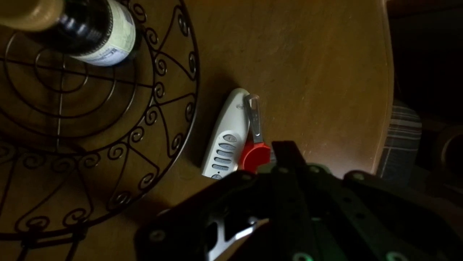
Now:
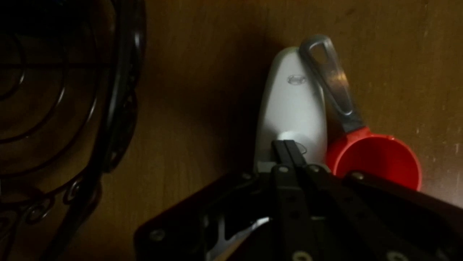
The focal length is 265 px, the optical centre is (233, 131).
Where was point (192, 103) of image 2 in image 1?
[185, 112]
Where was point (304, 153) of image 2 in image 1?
[238, 148]
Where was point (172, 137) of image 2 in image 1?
[170, 129]
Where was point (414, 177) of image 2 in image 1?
hidden
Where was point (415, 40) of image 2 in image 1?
[297, 101]
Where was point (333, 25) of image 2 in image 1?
[263, 86]
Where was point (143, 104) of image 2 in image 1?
[156, 108]
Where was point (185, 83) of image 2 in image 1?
[182, 101]
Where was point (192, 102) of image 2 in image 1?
[185, 112]
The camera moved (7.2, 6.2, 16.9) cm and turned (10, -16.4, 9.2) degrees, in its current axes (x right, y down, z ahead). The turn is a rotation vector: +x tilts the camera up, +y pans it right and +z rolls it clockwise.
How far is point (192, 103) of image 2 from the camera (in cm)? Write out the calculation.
In image 1: (185, 112)
Lens distortion: small
Without the rotation = (185, 112) rotated by (-10, 16.4, -9.2) degrees = (263, 160)
Parallax in x = 263 - 192 = 71 px
Pixels from centre = 263 - 233 = 30 px
Depth = (focal length · move right - pixels from centre · move ahead) / parallax = (265 · 7.2 - 30 · 16.9) / 71 = (1908 - 507) / 71 = 1401 / 71 = 19.7 cm
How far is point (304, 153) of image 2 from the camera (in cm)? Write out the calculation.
In image 1: (238, 148)
Lens distortion: small
Without the rotation = (238, 148) rotated by (-10, 16.4, -9.2) degrees = (324, 190)
Parallax in y = 190 - 153 = 37 px
Pixels from centre = 190 - 131 = 59 px
Depth = (focal length · move down - pixels from centre · move ahead) / parallax = (265 · 6.2 - 59 · 16.9) / 37 = (1643 - 997.1) / 37 = 645.9 / 37 = 17.5 cm
